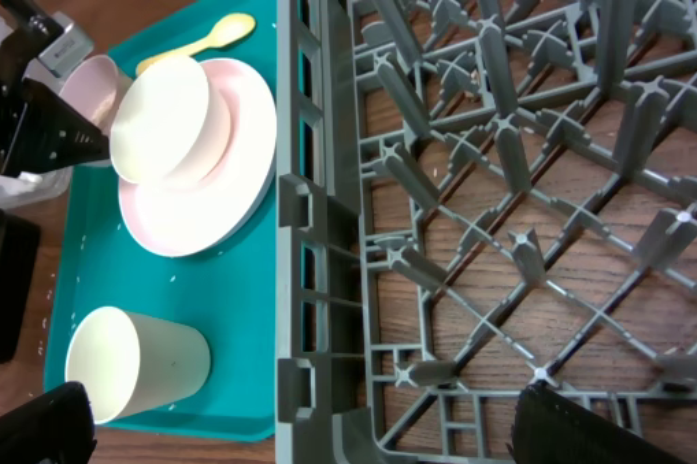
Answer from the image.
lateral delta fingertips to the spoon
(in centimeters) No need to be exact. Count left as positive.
6
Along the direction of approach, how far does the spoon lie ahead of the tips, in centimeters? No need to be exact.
40
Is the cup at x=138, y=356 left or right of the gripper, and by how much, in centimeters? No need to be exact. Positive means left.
11
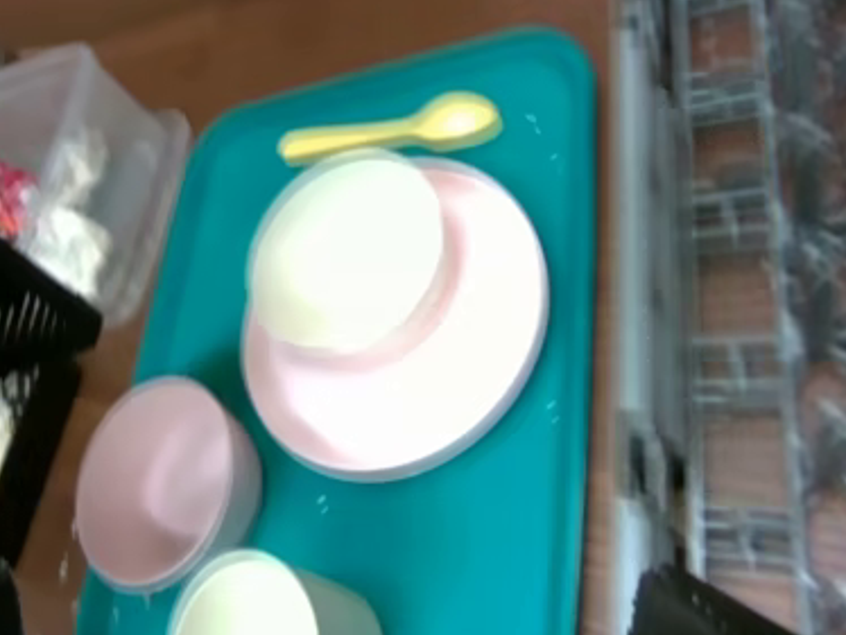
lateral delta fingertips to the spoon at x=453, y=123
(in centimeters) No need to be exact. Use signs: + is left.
-8
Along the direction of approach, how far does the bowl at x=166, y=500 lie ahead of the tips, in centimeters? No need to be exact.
30
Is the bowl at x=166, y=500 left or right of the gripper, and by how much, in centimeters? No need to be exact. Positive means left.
10
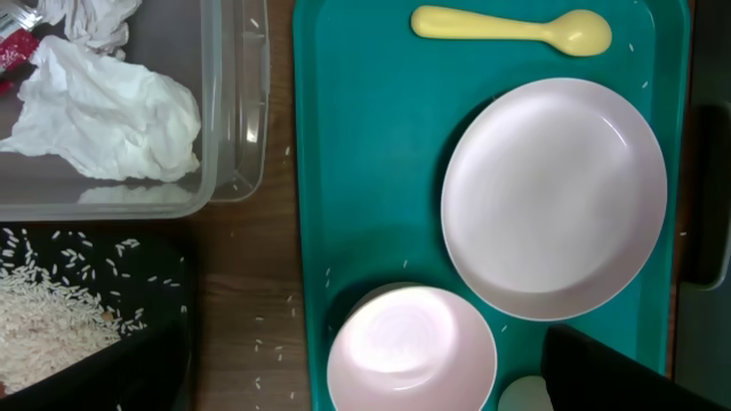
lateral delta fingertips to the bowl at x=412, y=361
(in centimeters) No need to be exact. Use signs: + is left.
-4
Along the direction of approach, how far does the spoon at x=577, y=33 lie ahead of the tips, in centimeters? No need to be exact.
24
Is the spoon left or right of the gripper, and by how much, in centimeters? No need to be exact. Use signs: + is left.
-16
